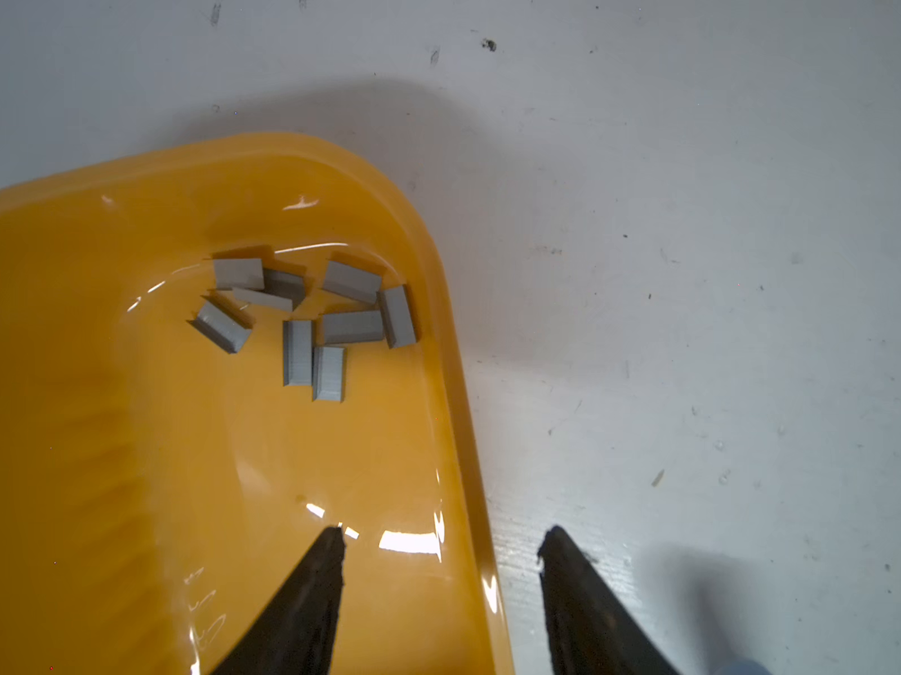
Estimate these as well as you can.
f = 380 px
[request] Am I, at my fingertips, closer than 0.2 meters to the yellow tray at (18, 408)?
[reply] yes
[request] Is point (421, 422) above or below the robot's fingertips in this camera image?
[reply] above
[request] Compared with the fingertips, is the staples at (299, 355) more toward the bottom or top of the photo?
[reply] top
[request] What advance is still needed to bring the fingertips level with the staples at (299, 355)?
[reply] roughly 0.088 meters
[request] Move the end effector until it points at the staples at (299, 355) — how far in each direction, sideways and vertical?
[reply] left 0.062 meters, up 0.001 meters
